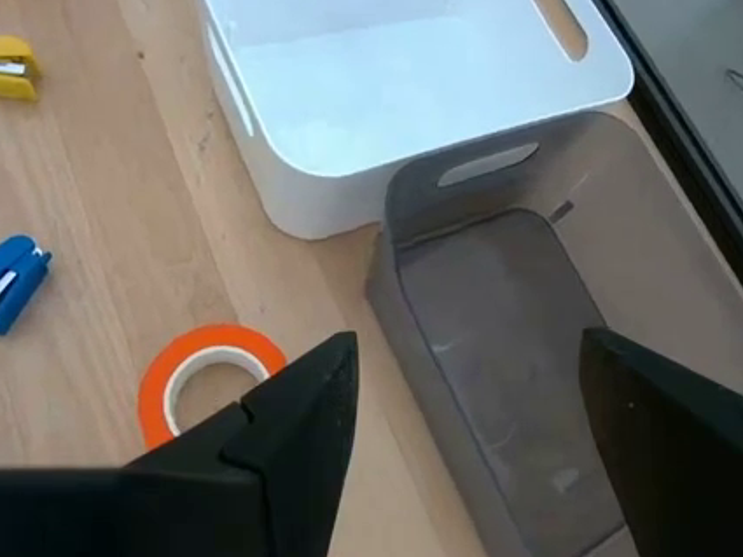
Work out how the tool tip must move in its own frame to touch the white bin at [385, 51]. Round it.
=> The move is 3 centimeters left, 5 centimeters up and 28 centimeters forward.
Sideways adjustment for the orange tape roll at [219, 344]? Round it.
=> From here, 9 centimeters left.
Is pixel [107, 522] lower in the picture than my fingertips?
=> Yes.
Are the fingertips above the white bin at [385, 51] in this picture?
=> No.
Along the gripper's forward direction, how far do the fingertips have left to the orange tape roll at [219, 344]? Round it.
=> The orange tape roll at [219, 344]: 11 centimeters.
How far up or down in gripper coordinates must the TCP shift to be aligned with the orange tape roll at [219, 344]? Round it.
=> In gripper coordinates, the vertical correction needed to align with the orange tape roll at [219, 344] is 6 centimeters down.
